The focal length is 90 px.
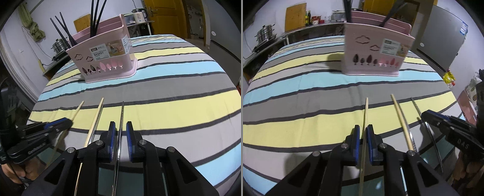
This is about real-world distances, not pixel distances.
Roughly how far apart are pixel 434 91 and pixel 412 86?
0.089m

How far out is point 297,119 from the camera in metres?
0.115

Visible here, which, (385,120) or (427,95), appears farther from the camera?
(427,95)

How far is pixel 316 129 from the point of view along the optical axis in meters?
0.114

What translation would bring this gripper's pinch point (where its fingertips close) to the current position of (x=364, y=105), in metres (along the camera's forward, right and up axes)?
(0.019, 0.003, 0.031)

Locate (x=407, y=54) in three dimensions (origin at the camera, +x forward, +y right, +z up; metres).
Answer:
(0.333, 0.199, 0.215)

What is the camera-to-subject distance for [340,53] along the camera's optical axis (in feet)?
0.797

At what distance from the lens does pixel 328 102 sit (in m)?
0.142

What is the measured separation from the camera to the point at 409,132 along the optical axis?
132mm

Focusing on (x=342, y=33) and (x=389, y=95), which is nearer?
(x=389, y=95)

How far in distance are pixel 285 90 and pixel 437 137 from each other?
0.320 m

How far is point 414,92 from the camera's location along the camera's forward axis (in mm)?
192

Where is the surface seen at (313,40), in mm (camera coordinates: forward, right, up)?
(346, -251, 324)

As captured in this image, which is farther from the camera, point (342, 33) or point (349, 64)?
point (342, 33)

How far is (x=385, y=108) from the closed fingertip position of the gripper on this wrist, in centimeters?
5.3

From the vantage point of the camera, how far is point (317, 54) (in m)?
0.227

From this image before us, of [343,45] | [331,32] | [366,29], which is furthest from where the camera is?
[331,32]

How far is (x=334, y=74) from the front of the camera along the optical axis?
0.181 m

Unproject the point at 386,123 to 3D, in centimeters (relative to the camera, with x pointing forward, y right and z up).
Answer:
(13.7, 3.8, -3.1)

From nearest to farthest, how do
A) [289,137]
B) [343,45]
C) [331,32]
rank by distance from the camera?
[289,137] → [343,45] → [331,32]

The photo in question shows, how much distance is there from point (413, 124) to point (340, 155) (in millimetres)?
132

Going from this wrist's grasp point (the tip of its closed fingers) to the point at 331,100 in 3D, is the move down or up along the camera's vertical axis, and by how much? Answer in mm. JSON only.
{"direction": "up", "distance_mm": 40}

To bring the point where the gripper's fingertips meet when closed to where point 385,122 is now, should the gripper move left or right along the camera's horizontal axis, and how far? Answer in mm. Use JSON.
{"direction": "right", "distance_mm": 35}

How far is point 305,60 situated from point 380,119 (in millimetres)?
248

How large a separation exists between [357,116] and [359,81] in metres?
0.076

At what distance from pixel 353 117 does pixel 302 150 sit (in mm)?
89

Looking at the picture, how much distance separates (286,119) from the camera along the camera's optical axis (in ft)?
0.361
